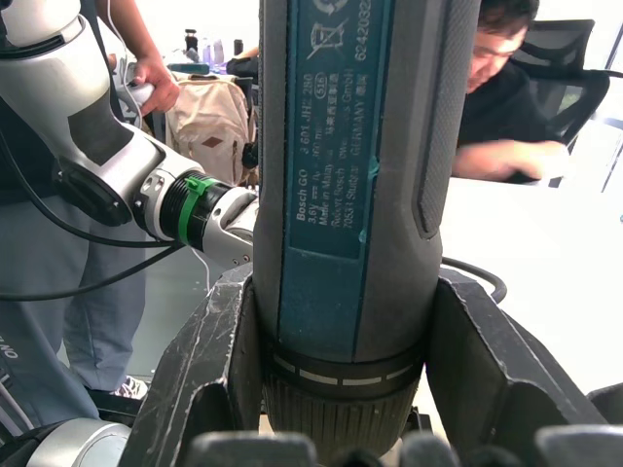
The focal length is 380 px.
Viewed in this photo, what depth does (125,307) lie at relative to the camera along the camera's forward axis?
33.16 inches

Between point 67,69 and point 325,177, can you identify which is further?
point 67,69

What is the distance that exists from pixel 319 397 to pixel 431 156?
0.050 metres

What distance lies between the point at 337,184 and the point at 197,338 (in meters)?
0.034

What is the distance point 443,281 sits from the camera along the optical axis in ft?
0.253

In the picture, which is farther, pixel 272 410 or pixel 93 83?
pixel 93 83

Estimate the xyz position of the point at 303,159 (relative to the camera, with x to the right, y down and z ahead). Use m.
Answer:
(-0.002, -0.012, 0.062)

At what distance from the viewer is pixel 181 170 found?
11.08 inches

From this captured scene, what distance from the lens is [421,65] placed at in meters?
0.056

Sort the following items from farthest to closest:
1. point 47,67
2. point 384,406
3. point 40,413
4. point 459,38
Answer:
point 40,413 > point 47,67 > point 384,406 > point 459,38

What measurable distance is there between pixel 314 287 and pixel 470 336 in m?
0.027

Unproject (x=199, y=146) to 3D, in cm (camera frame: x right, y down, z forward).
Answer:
(-36.1, -26.8, 119.2)

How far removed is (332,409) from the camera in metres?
0.076

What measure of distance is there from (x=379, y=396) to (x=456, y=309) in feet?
0.077

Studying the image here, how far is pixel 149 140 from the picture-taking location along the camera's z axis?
0.961 ft

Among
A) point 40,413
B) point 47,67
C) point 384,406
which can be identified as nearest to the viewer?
point 384,406

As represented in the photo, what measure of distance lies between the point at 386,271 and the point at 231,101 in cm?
121.7

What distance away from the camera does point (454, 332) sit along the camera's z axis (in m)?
0.071

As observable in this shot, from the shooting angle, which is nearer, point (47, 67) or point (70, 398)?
point (47, 67)

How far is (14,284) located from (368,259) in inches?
27.03

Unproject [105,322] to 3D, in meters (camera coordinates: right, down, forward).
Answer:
(-0.457, 0.196, 0.832)

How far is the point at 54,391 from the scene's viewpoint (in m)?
0.717

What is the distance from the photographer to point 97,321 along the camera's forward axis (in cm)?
82.1
